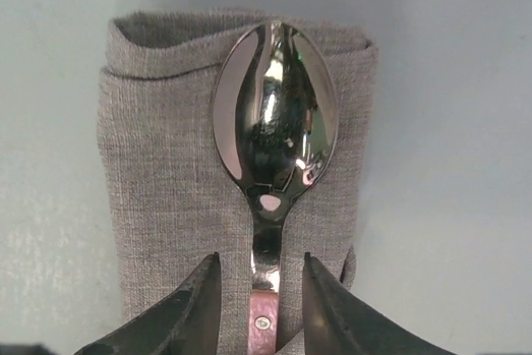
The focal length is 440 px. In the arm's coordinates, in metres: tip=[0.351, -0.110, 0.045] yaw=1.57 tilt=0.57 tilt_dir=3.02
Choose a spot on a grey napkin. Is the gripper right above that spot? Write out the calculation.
Grey napkin: pixel (180, 208)
Going straight down, the gripper lands at: (259, 250)
Offset right in the picture: about -0.027 m
Offset up in the picture: about 0.017 m
Picture right, in the arm's axes = (cos(yaw), sin(yaw)) = (cos(1.57), sin(1.57)) = (0.001, 1.000)
Picture up, in the arm's axes = (-sin(yaw), cos(yaw)) = (-1.000, 0.001)
Move = offset right * picture right + offset up * picture up = -0.027 * (0.001, 1.000) + 0.017 * (-1.000, 0.001) = (-0.017, -0.027) m
Goal = tip + move = (0.351, -0.110) + (-0.017, -0.027) = (0.334, -0.137) m
Length of the move = sqrt((-0.017)^2 + (-0.027)^2) = 0.032 m
Lined up (within 0.02 m)? 0.032 >= 0.02, so no
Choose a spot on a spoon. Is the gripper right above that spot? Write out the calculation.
Spoon: pixel (276, 102)
Going straight down, the gripper lands at: (259, 250)
Offset right in the picture: about 0.004 m
Offset up in the picture: about 0.054 m
Picture right, in the arm's axes = (cos(yaw), sin(yaw)) = (cos(1.57), sin(1.57)) = (0.001, 1.000)
Picture up, in the arm's axes = (-sin(yaw), cos(yaw)) = (-1.000, 0.001)
Move = offset right * picture right + offset up * picture up = 0.004 * (0.001, 1.000) + 0.054 * (-1.000, 0.001) = (-0.054, 0.004) m
Goal = tip + move = (0.351, -0.110) + (-0.054, 0.004) = (0.297, -0.106) m
Length of the move = sqrt((-0.054)^2 + 0.004^2) = 0.054 m
Lined up (within 0.02 m)? 0.054 >= 0.02, so no
